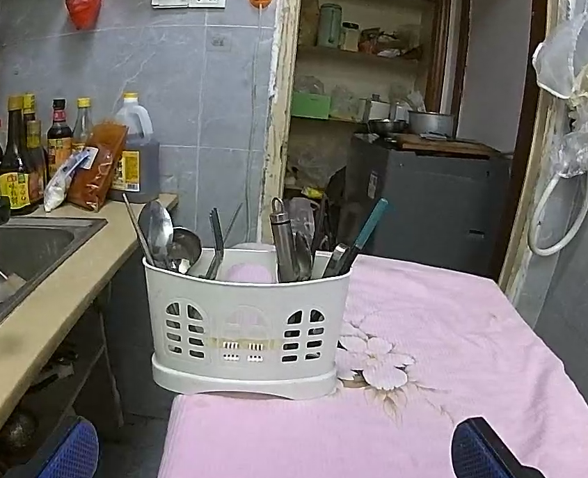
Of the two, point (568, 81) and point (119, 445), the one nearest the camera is point (568, 81).
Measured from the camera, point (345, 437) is 0.344 m away.
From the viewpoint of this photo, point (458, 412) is 0.387 m away.
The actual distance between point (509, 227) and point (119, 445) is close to 1.310 m.
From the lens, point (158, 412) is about 1.205 m away.
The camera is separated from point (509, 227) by 1.118 m.
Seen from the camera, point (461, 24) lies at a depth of 1.841 m.
